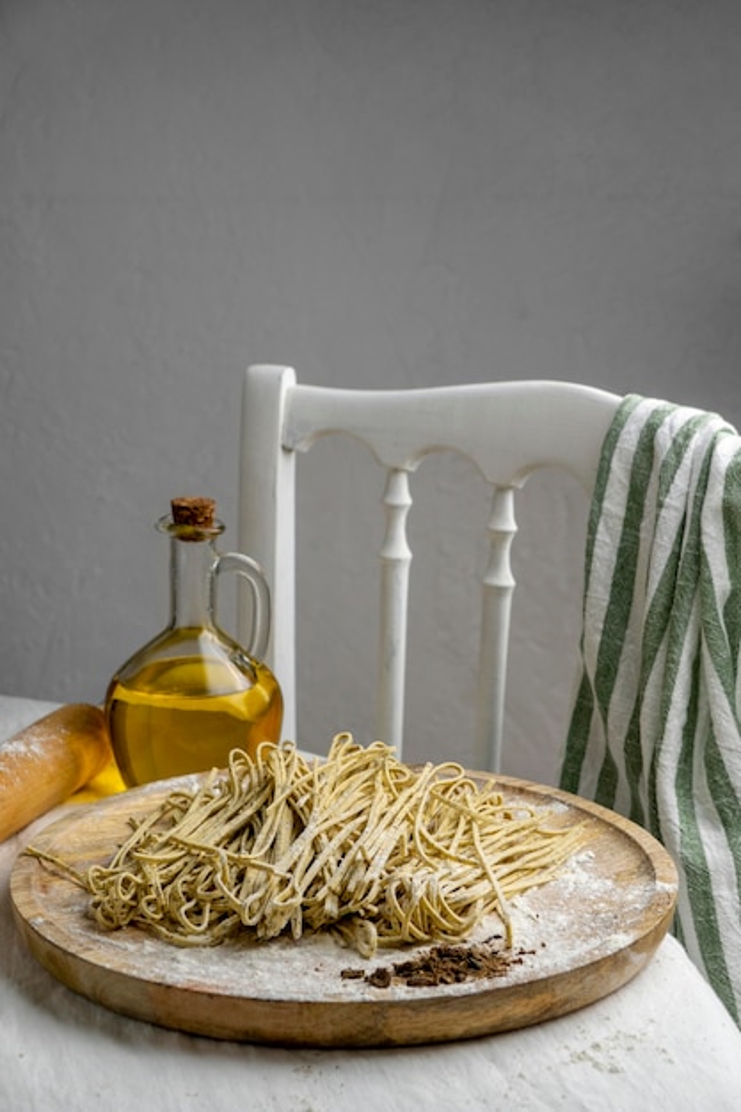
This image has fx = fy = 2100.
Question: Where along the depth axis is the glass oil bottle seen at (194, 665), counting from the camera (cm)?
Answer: 134.4 centimeters

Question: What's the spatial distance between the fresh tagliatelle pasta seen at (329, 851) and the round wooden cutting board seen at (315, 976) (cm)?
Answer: 8.1 centimeters

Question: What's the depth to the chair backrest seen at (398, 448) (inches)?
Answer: 61.6 inches

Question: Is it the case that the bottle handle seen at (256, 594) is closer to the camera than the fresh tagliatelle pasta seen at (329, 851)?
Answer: No

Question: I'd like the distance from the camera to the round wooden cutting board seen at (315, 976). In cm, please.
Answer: 105.8 centimeters

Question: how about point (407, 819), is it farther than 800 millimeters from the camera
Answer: Yes

